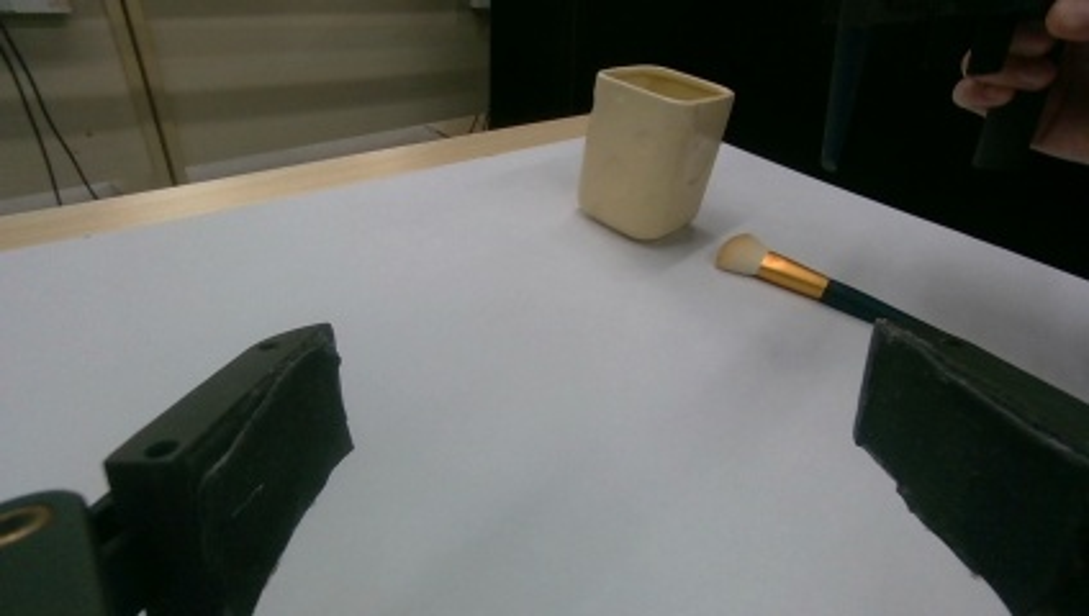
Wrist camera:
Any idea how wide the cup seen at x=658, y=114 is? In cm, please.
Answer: ~9.5 centimetres
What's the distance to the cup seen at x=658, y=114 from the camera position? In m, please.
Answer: ~0.364 metres
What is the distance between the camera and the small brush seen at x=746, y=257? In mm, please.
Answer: ~398 millimetres
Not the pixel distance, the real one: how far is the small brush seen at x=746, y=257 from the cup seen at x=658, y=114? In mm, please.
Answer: ~120 millimetres
